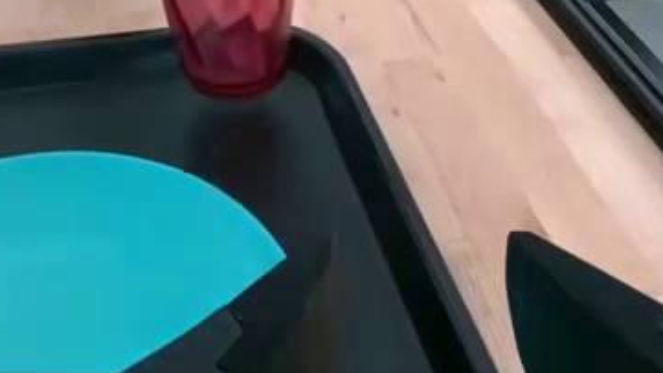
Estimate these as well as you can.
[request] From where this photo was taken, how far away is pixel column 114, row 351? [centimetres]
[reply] Close to 27.1 centimetres.
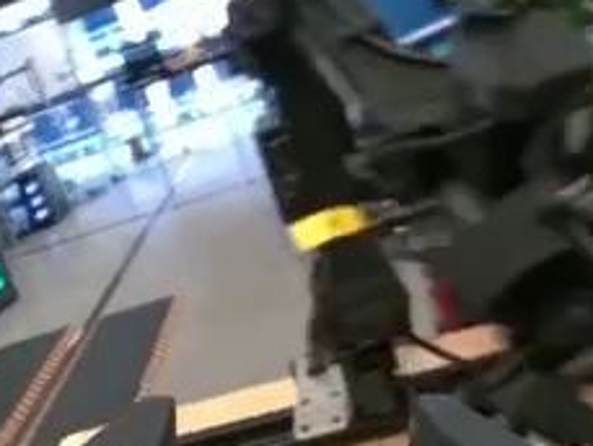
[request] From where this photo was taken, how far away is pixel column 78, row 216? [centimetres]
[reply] Close to 574.9 centimetres.
